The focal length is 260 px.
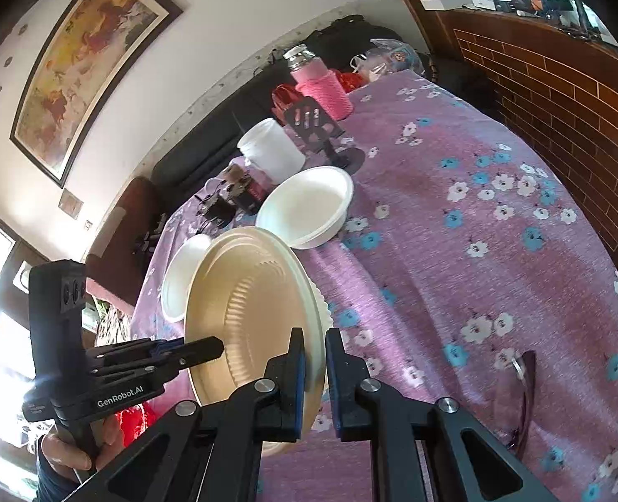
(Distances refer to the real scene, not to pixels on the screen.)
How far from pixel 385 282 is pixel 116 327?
2.38 metres

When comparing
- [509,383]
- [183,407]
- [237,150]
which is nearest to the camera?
[183,407]

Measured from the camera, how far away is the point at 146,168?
5.535 feet

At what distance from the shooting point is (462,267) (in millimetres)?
208

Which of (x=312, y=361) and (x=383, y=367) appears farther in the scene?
(x=383, y=367)

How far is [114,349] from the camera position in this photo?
16.7 cm

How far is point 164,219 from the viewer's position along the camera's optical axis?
5.351ft

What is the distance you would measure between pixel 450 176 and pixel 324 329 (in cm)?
25.4

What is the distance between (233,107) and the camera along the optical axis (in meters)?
1.32

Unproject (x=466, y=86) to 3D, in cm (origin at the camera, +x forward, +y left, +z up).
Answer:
(74.4, -64.3, 69.6)

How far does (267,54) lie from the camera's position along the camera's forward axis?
1235 millimetres

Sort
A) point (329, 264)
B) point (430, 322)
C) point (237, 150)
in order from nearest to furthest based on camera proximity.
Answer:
point (430, 322), point (329, 264), point (237, 150)

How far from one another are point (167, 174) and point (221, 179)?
1.39 metres

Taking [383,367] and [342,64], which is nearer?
[383,367]

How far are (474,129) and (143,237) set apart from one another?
1.81 m

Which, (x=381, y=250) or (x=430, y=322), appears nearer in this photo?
(x=430, y=322)

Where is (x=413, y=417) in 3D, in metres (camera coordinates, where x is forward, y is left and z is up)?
(0.059, -0.031, -0.049)

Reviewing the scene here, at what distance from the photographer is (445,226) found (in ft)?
0.79

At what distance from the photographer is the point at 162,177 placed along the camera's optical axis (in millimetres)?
1565

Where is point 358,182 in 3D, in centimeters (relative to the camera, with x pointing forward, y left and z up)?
(34.9, -7.0, 9.7)

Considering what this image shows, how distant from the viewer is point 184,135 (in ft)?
5.14

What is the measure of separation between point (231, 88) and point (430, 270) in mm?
1712

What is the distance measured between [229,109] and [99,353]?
1541mm
